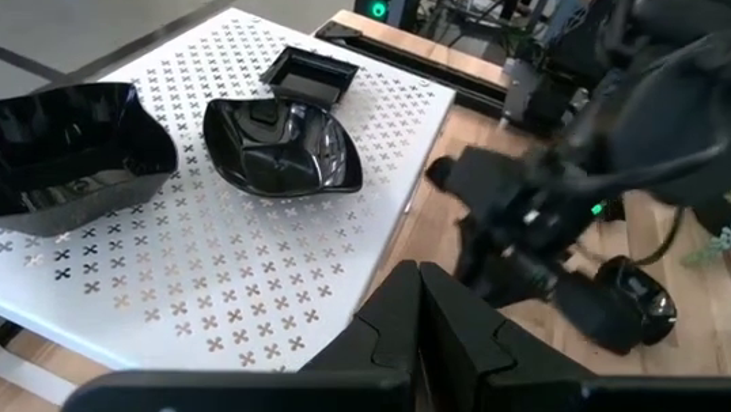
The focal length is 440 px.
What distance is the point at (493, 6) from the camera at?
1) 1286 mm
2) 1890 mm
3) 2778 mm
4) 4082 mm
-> 3
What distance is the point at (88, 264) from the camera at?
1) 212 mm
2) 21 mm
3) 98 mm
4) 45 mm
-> 1
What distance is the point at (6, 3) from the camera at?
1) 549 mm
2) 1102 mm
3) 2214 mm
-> 3
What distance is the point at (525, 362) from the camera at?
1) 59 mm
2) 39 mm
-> 1
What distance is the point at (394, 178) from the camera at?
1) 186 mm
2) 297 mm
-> 2
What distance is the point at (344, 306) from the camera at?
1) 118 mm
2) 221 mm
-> 2
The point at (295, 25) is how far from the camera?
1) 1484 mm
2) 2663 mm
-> 2
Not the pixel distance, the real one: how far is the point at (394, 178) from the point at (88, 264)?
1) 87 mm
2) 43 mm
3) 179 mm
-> 3
